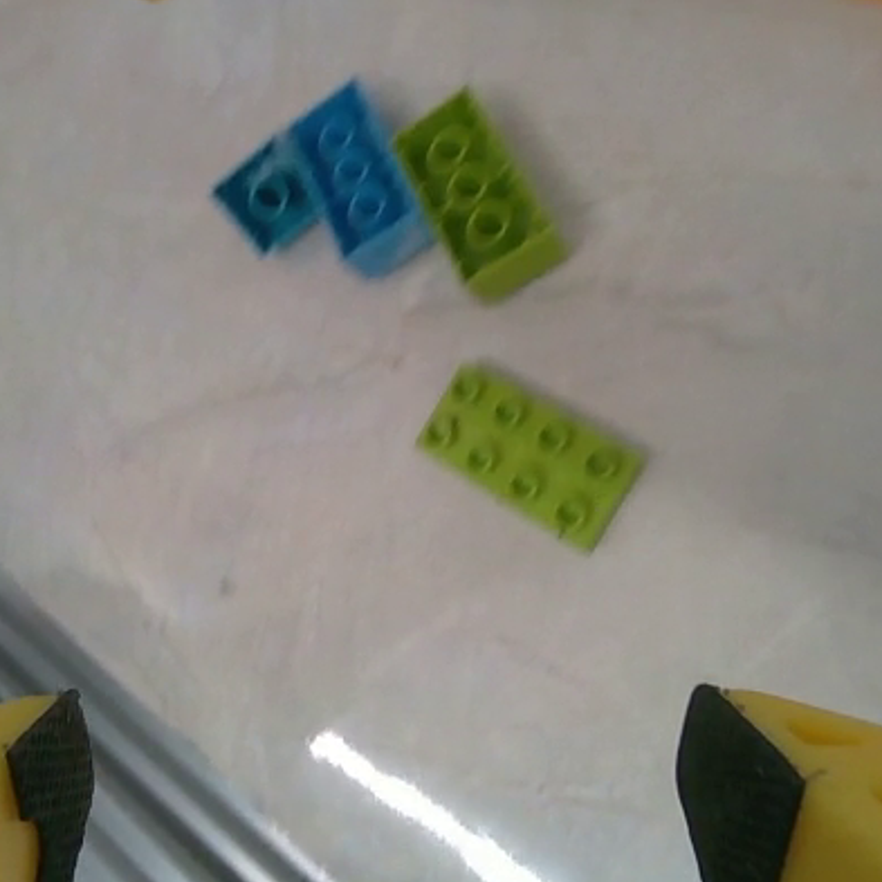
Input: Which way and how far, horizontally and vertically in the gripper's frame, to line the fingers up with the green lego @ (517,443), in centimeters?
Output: 4.2 cm right / 5.4 cm down
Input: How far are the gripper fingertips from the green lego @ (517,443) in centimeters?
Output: 17.8 cm
